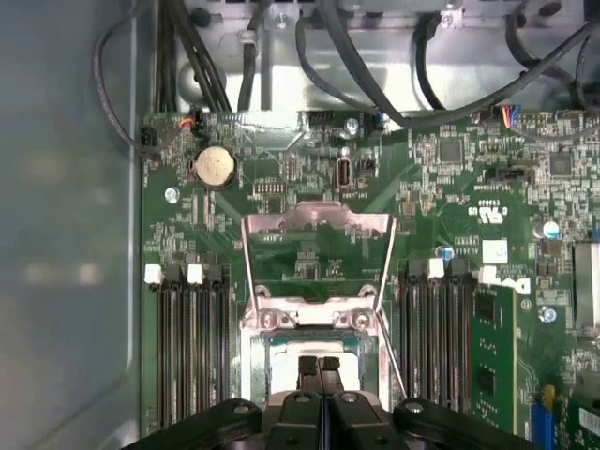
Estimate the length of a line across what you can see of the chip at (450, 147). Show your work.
True size ≈ 1.2 cm
Edge pixels: (450, 139), (450, 162)
Size in the image = 162 - 139 = 23 px
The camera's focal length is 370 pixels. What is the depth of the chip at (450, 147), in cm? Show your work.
Depth = focal length × true size / size in the image = 370 × 1.2 / 23 = 19.3 cm
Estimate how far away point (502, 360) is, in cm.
16.2
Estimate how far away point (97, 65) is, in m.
0.153
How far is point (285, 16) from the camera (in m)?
0.208
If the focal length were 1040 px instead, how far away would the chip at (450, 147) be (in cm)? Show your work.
Depth = focal length × true size / size in the image = 1040 × 1.2 / 23 = 54.3 cm
